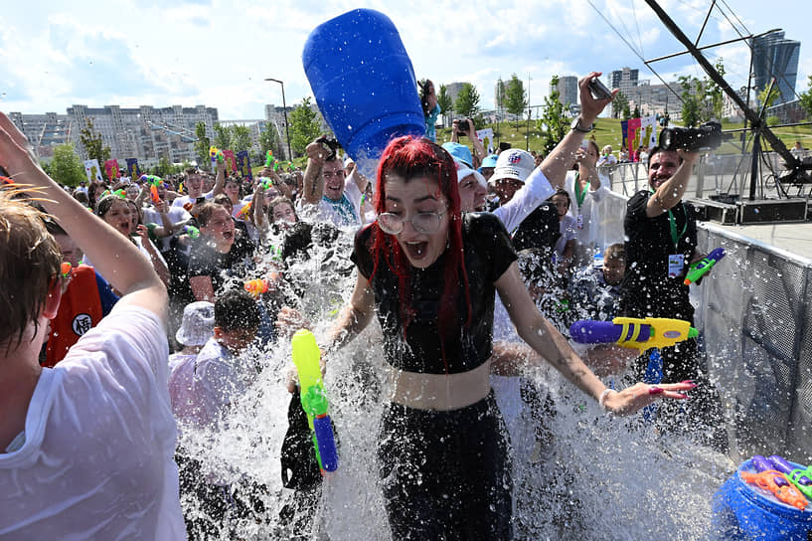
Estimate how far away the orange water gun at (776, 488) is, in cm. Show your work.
Opposite edges: (742, 471), (807, 505)
Actual size ≈ 34.6 cm
Apparent size = √((807 − 742)² + (505 − 471)²) = 73 px
Focal length ≈ 470 px
Depth = focal length × actual size ÷ apparent size = 470 × 34.6 ÷ 73 = 222.8 cm
